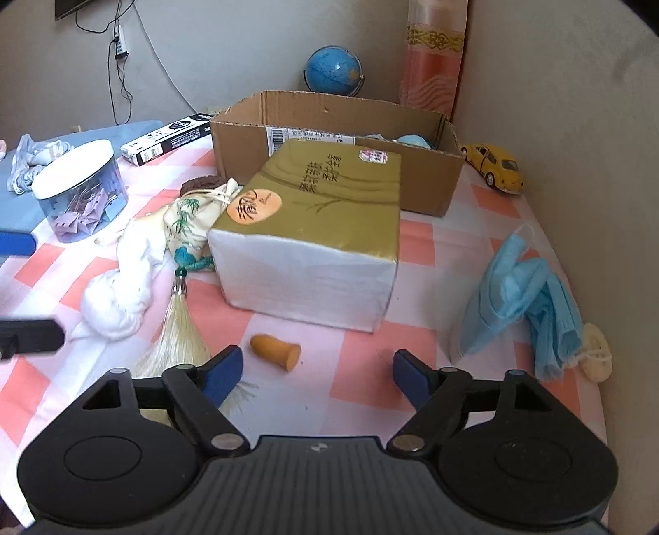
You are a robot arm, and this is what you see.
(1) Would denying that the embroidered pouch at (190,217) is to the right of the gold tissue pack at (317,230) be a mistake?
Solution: No
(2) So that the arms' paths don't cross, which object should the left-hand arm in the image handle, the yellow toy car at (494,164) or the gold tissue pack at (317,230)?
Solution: The gold tissue pack
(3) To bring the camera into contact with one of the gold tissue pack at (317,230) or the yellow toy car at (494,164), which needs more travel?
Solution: The yellow toy car
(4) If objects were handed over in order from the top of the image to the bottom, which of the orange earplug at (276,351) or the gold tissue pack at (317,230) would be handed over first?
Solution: The gold tissue pack
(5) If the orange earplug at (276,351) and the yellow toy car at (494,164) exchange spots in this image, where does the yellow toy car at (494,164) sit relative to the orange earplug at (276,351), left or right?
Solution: Left
